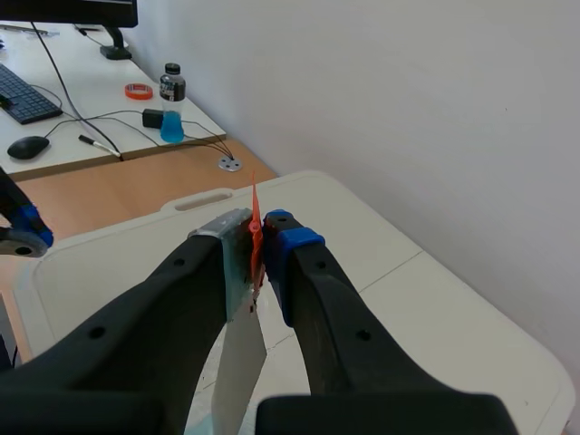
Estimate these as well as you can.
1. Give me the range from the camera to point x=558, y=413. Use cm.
43.8 centimetres
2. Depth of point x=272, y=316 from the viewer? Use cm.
45.4 centimetres
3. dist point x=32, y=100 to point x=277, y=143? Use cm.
75.3 centimetres
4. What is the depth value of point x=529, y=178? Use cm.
58.1 centimetres
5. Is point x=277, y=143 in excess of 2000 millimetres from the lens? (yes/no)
No
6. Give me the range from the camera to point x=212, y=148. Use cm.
112.1 centimetres
